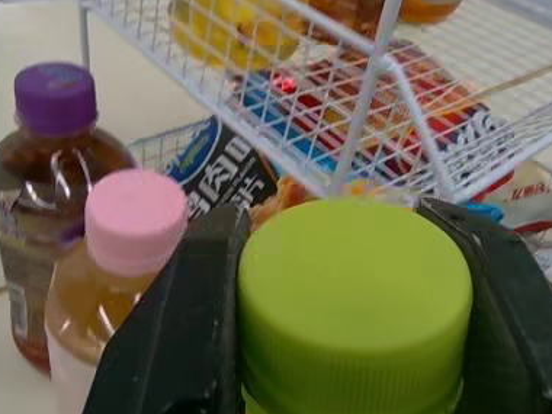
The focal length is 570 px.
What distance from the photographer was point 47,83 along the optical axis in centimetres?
21.4

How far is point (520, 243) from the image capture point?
7.7cm

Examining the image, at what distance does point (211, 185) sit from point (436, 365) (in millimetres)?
235

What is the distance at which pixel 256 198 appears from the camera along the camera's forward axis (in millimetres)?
278

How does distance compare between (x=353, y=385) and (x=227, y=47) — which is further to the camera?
(x=227, y=47)

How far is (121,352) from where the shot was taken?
6.4 centimetres

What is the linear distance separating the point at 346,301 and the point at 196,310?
0.018 metres

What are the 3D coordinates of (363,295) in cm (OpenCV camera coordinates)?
(1.1, 1.1, 7.1)

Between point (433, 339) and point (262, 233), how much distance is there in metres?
0.028

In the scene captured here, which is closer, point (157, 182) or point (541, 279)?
point (541, 279)

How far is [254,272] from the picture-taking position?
0.075 meters

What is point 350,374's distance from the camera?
0.219 feet

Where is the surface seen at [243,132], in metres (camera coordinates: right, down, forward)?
(-0.012, -0.028, 0.218)

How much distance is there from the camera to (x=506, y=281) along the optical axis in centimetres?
7.0

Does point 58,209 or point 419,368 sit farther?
point 58,209

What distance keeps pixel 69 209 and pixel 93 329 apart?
0.207 feet

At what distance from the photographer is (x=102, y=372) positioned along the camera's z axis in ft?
0.207

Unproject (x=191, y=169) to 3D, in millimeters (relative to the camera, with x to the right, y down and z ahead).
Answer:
(-46, -20, 309)

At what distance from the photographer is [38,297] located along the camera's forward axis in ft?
0.832

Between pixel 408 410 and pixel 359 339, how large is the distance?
0.012 metres
